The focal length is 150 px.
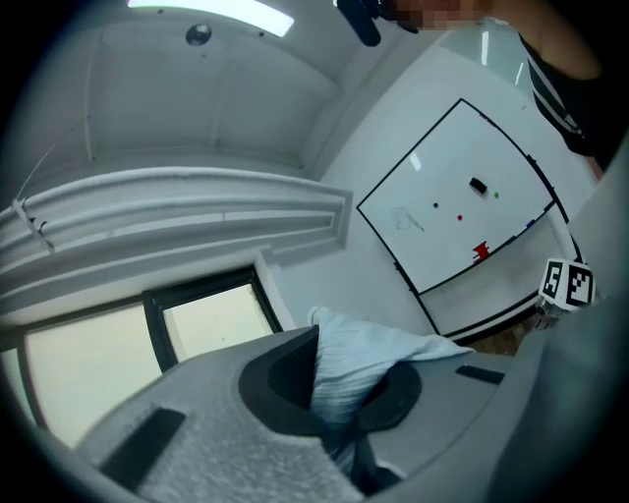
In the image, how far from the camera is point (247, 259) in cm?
117.9

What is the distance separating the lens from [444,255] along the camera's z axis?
0.83 meters

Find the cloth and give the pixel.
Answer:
(366, 356)

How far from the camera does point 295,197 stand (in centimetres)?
122.9

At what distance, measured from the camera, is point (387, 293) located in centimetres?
148.0

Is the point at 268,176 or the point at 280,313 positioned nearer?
the point at 268,176

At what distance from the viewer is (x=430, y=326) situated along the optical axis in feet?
3.85

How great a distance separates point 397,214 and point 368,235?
0.55m

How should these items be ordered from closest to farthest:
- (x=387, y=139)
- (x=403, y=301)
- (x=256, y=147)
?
(x=387, y=139) < (x=403, y=301) < (x=256, y=147)

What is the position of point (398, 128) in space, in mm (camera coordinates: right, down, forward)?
(725, -1126, 1023)

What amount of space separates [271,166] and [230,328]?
6.300ft

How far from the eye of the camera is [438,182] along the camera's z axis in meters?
0.76

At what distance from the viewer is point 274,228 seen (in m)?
1.38

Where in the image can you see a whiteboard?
(462, 197)

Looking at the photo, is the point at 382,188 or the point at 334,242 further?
the point at 334,242

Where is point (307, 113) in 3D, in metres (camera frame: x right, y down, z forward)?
(-0.159, -1.881, 1.584)

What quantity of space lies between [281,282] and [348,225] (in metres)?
1.03

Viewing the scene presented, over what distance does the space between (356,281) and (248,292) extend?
1.09 m

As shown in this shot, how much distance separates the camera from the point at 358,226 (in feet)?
5.30
